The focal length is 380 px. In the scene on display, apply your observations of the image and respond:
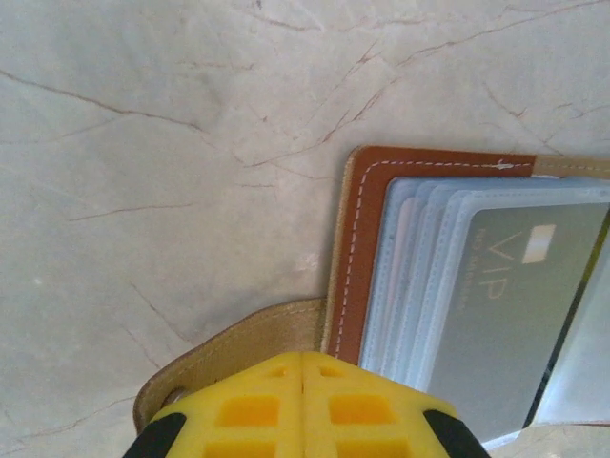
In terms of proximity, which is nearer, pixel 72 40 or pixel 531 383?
pixel 72 40

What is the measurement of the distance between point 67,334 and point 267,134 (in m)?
0.063

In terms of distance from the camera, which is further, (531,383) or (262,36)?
(531,383)

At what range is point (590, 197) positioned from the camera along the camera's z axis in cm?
9.9

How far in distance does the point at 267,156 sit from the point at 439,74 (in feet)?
0.151

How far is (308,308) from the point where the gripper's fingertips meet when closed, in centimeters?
1.6

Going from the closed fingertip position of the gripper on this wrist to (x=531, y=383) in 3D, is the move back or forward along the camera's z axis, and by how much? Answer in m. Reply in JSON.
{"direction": "forward", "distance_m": 0.031}

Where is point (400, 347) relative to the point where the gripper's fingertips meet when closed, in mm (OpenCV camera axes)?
(27, -3, 9)

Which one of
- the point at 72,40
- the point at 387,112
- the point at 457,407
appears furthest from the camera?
the point at 457,407

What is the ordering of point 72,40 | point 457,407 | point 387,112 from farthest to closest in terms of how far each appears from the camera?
point 457,407 > point 387,112 > point 72,40

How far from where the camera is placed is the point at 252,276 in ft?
0.303

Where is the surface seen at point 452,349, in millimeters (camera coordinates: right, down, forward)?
(42, 33, 103)

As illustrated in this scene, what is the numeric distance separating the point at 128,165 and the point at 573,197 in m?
0.108

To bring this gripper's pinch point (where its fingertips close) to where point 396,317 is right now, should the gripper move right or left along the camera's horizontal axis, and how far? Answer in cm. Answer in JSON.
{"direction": "right", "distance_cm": 2.5}

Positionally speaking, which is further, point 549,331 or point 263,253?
point 549,331

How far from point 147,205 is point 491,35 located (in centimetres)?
8.9

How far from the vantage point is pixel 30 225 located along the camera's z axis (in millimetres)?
72

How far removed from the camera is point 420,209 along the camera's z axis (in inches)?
3.48

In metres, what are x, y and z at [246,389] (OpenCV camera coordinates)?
(-0.010, 0.030, 0.071)

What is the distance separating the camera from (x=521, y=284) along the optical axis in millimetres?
103

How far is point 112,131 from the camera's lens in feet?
0.233

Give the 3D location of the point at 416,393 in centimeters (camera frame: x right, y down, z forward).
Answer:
(2.2, 3.0, 6.9)

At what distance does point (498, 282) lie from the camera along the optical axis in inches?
3.89

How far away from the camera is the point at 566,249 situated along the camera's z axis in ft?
0.341

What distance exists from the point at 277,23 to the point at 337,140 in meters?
0.027

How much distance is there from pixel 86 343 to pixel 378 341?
0.073m

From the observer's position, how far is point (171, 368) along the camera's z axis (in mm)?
93
